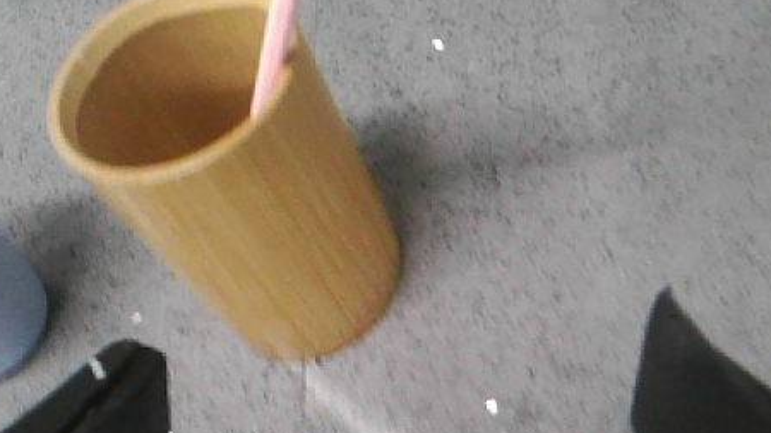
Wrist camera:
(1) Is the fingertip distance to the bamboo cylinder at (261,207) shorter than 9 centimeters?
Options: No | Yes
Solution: No
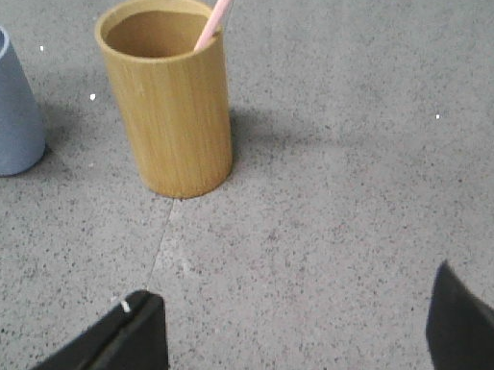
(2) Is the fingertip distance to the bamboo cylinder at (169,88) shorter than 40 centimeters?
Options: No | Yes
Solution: Yes
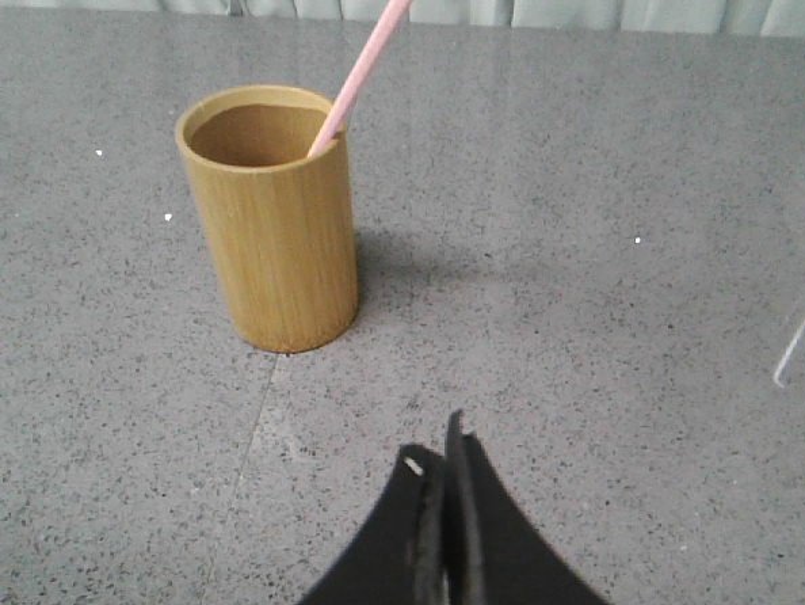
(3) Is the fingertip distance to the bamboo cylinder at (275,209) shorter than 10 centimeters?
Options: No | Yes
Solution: No
